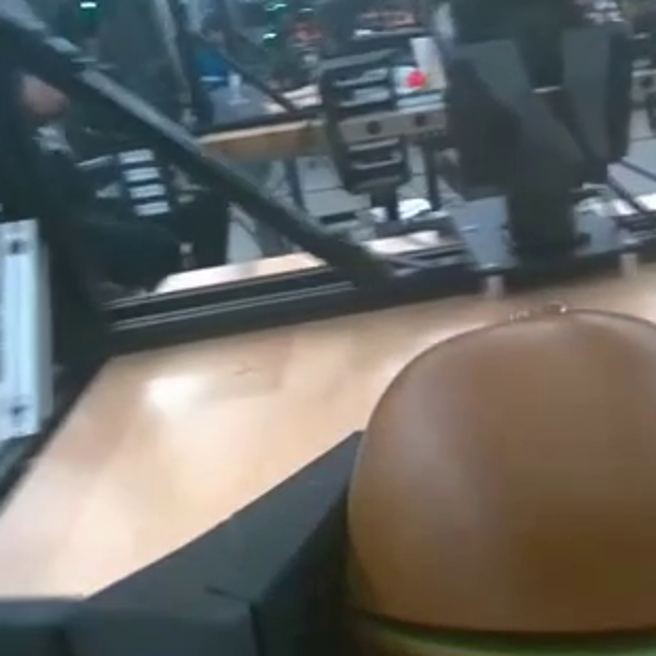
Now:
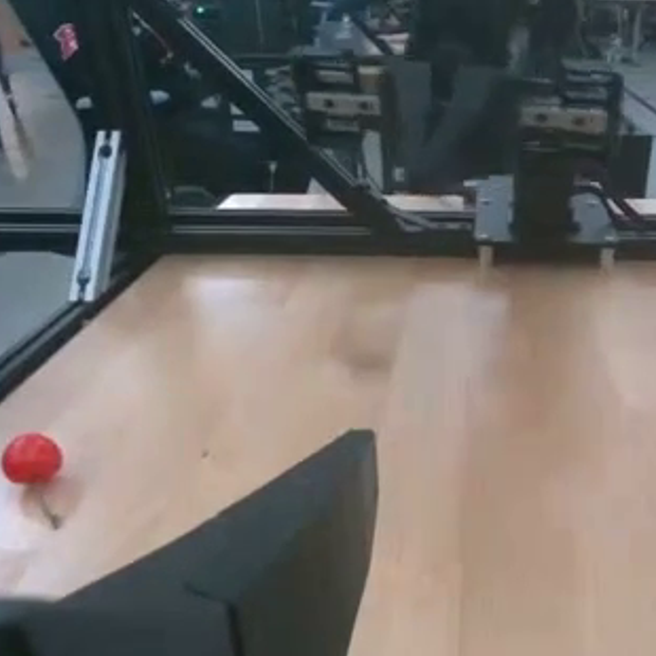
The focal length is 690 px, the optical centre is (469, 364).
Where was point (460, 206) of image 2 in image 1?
[435, 241]
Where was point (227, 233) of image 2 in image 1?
[182, 319]
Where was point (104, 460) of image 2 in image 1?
hidden
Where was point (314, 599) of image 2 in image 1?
on the gripper
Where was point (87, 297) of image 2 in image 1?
[29, 429]
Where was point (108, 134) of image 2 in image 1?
[17, 226]
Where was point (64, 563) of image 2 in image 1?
out of view
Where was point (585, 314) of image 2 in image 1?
[636, 330]
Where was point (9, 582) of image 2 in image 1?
out of view
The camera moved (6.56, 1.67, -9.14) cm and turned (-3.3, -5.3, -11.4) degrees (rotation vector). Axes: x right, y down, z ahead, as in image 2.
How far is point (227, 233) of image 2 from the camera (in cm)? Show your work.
In image 1: (182, 319)
Lens distortion: small
With the camera's turn undone = (182, 319) rotated by (3.3, 5.3, 11.4) degrees = (270, 233)
Shift in x = 270 − 227 = 43 px
Pixels from centre = 270 − 469 = -199 px
Depth = (focal length × move right − pixels from centre × move ahead) ÷ shift = (690 × 6.56 − (-199) × (-9.14)) ÷ 43 = (4526.4 − 1818.86) ÷ 43 = 2707.54 ÷ 43 = 63.0 cm
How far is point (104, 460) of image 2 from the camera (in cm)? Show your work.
In image 1: hidden, so can't triangulate
Estimated depth ≈ 36.3 cm
